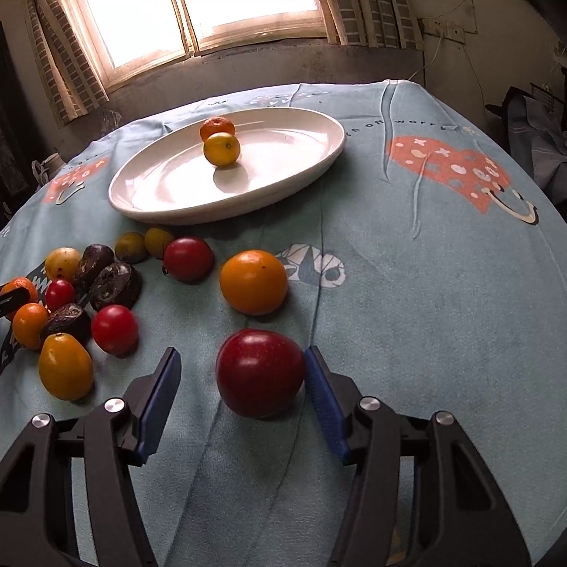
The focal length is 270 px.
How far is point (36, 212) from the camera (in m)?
0.366
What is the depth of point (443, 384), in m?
0.089
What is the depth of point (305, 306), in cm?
13.9
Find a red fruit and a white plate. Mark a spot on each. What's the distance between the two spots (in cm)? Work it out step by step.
Red fruit: at (260, 367), depth ≈ 9.6 cm
White plate: at (168, 184), depth ≈ 27.7 cm
Difference in the image plane ≈ 16.9 cm
Depth difference = 27.7 − 9.6 = 18.1 cm
Straight-line distance = √(difference in the image plane² + depth difference²) = √(16.9² + 18.1²) = 24.8 cm
